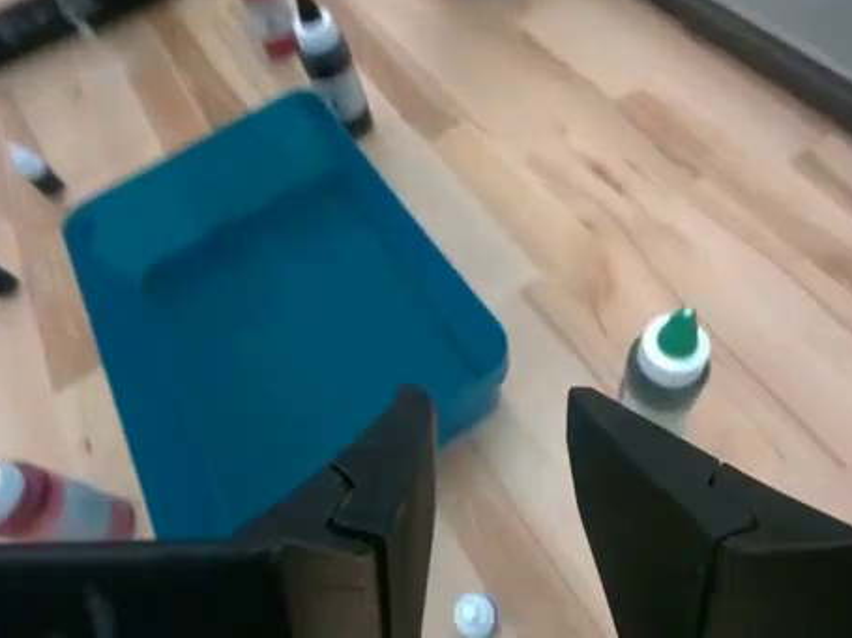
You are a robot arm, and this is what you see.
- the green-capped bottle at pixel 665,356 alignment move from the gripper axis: 3 in to the right, 2 in down.
